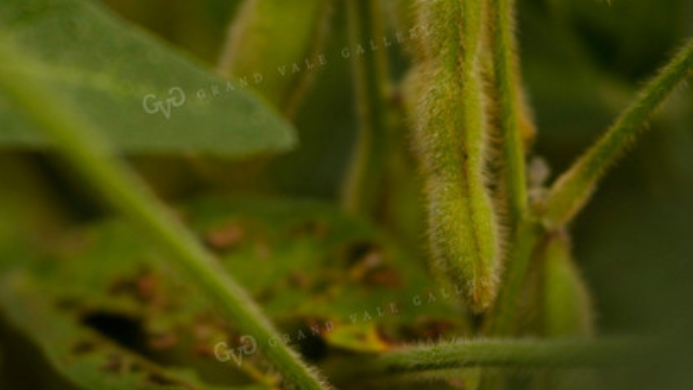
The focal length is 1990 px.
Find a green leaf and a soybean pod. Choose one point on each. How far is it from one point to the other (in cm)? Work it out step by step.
Green leaf: at (185, 336), depth ≈ 27.1 cm
Soybean pod: at (457, 110), depth ≈ 22.7 cm
Offset across the image ≈ 4.6 cm
Depth offset = 27.1 - 22.7 = 4.4 cm
Total distance = √(offset across the image² + depth offset²) = √(4.6² + 4.4²) = 6.4 cm
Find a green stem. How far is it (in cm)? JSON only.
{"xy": [95, 164], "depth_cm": 19.1}
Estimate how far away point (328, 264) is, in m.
0.272
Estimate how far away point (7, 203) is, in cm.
35.8
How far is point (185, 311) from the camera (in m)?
0.275
